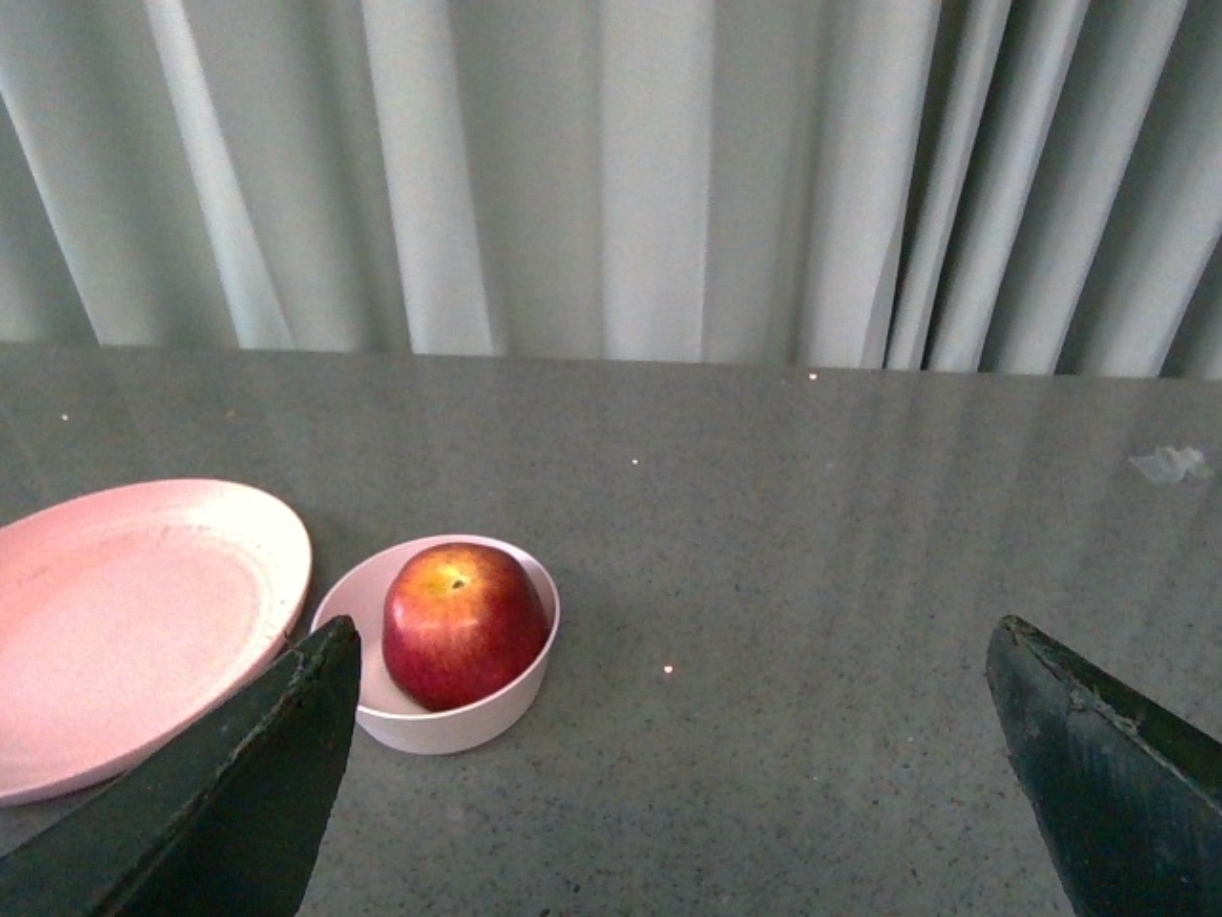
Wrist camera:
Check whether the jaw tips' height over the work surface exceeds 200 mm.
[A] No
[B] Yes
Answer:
[B] Yes
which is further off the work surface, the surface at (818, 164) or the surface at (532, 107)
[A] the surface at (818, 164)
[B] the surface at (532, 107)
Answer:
[B] the surface at (532, 107)
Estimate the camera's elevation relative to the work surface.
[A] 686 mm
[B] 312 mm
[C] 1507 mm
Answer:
[B] 312 mm
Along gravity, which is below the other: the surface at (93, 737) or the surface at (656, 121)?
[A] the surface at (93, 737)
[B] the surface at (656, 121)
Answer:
[A] the surface at (93, 737)
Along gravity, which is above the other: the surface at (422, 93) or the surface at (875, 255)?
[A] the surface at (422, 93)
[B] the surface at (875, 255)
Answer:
[A] the surface at (422, 93)
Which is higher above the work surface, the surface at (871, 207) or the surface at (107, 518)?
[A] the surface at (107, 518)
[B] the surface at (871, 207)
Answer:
[B] the surface at (871, 207)
